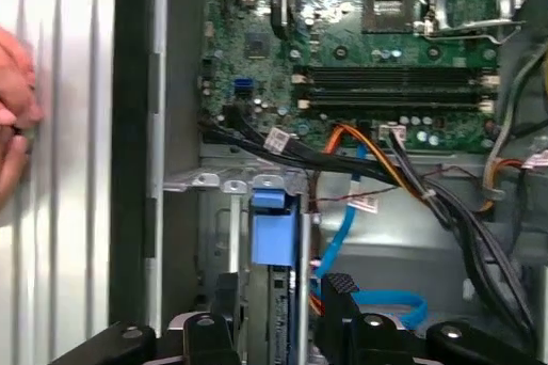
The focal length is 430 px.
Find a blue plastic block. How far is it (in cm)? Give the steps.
Location: (272, 231)
Edge pixels: (273, 265), (274, 216)
Span in pixels = sqrt((274 - 273)^2 + (265 - 216)^2) = 49 px
Physical span: about 2.6 cm
Distance from the camera = focal length * physical span / span in pixels = 430 * 2.6 / 49 = 22.8 cm
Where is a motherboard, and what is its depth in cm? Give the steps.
Location: (361, 2)
Edge pixels: (206, 0), (514, 12)
Span in pixels = sqrt((514 - 206)^2 + (12 - 0)^2) = 308 px
Physical span: about 24.8 cm
Distance from the camera = focal length * physical span / span in pixels = 430 * 24.8 / 308 = 34.6 cm
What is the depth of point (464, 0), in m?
0.34
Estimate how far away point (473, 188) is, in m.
0.35
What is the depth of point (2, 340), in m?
0.43
